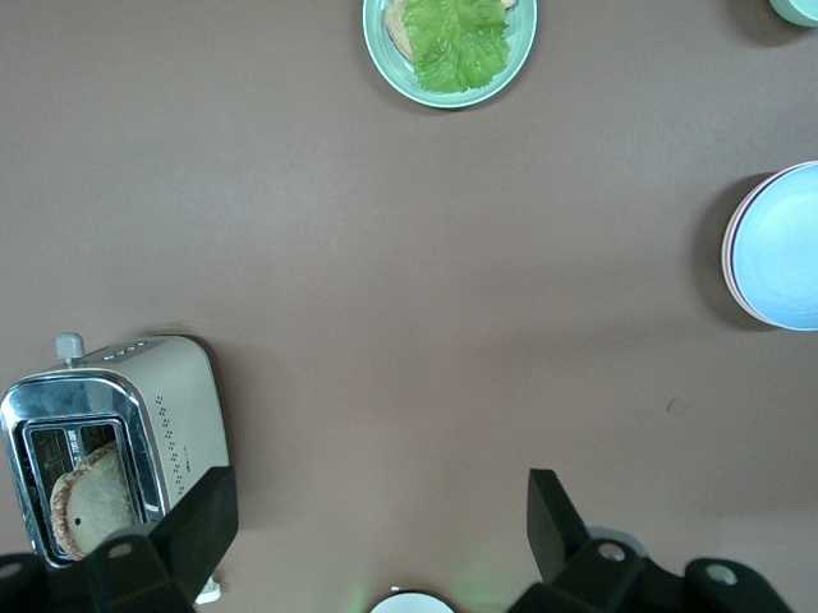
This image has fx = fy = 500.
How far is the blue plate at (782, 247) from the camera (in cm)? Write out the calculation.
Physical size: about 17.8 cm
Opposite edges: (769, 176), (769, 325)
Size in pixels = 325 - 176 = 149 px
Distance = focal length * physical size / size in pixels = 500 * 17.8 / 149 = 59.7 cm
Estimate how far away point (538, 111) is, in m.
0.600
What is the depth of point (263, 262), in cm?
63.9
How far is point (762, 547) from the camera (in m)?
0.698
